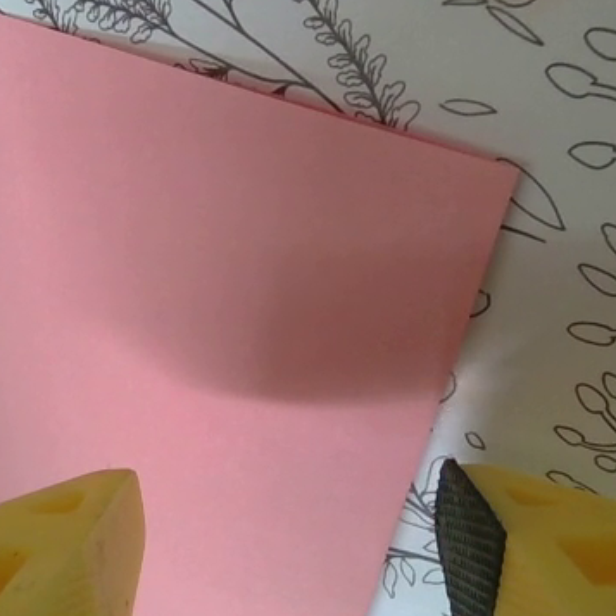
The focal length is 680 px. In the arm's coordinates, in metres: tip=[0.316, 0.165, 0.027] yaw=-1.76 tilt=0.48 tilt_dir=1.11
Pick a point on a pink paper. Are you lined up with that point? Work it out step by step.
Pink paper: pixel (225, 278)
Spot straight below the gripper: (340, 431)
Error right in the image: about -0.020 m
Error up in the image: about 0.023 m
Image right, in the arm's axes = (cos(yaw), sin(yaw)) = (cos(-1.76), sin(-1.76)) = (-0.188, -0.982)
Image up, in the arm's axes = (-sin(yaw), cos(yaw)) = (0.982, -0.188)
Move = error right * image right + error up * image up = -0.020 * (-0.188, -0.982) + 0.023 * (0.982, -0.188) = (0.026, 0.015) m
Goal = tip + move = (0.316, 0.165) + (0.026, 0.015) = (0.342, 0.180) m
Distance to move = sqrt(0.026^2 + 0.015^2) = 0.030 m
Lined up (within 0.02 m)? 0.030 >= 0.02, so no
